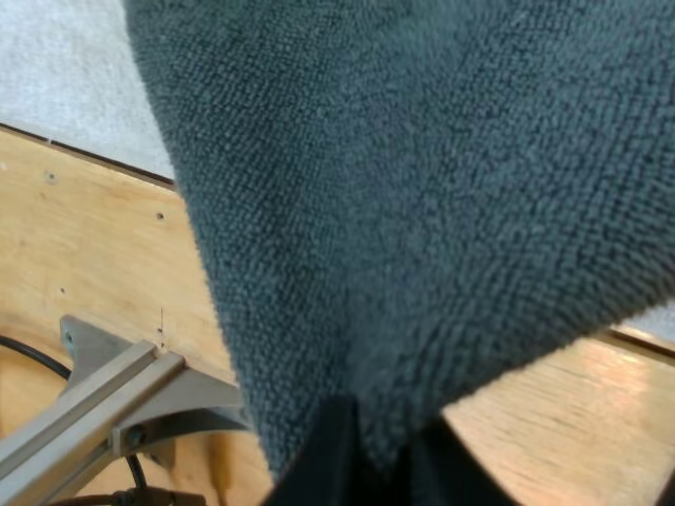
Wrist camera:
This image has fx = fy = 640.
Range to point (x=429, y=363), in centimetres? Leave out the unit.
10.3
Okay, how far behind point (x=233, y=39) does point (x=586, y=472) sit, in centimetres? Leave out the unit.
7.4
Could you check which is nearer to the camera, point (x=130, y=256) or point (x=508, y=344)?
point (x=508, y=344)
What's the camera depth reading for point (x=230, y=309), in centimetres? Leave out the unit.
13.9
